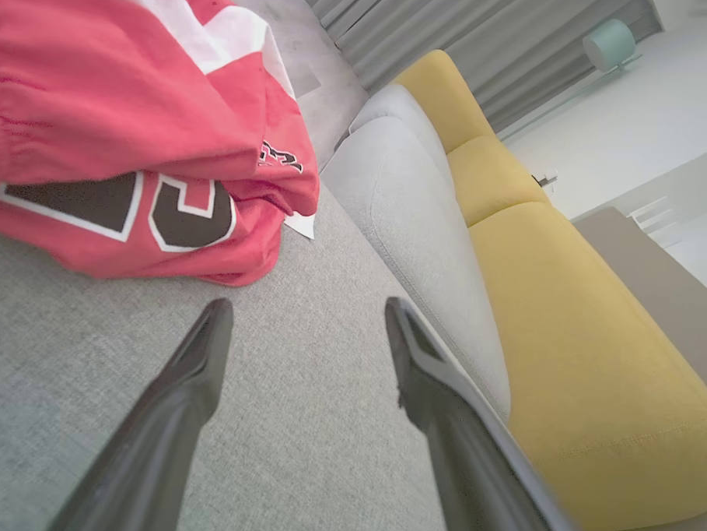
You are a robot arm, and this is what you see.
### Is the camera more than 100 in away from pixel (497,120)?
Yes

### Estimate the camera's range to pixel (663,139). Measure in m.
It's roughly 1.978 m from the lens.

